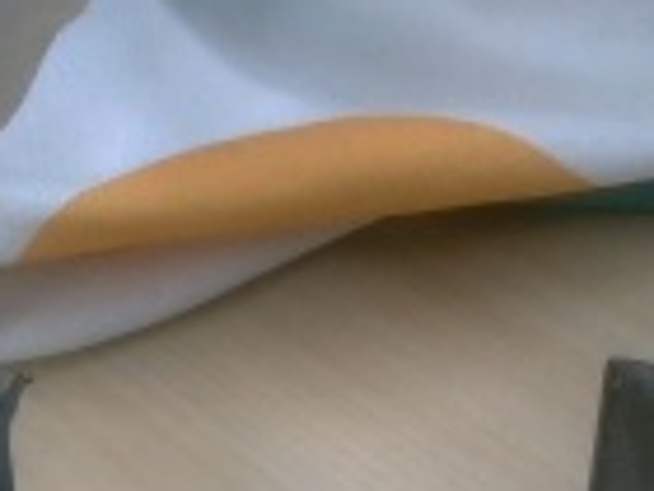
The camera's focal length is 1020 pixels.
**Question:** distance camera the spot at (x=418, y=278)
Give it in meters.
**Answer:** 0.189 m

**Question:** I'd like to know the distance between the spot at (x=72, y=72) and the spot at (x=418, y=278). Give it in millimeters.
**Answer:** 72 mm

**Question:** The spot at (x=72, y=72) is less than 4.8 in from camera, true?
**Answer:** no

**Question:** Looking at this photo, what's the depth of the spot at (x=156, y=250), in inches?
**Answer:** 6.8 in

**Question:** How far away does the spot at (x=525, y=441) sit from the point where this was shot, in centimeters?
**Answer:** 16.8 cm

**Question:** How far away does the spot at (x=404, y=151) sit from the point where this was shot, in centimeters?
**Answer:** 16.1 cm

